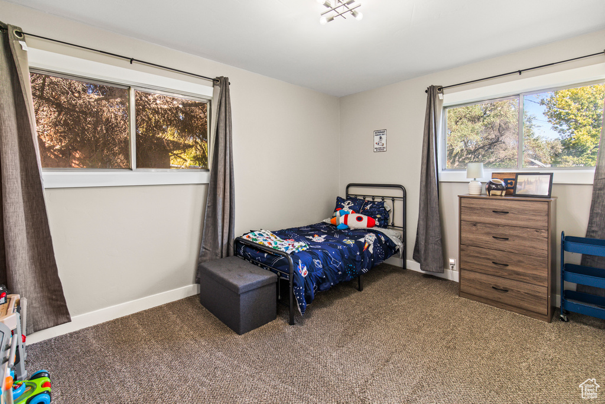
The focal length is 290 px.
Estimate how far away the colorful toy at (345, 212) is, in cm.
380.3
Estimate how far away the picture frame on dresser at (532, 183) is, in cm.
259.7
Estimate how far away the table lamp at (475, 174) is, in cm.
295.1
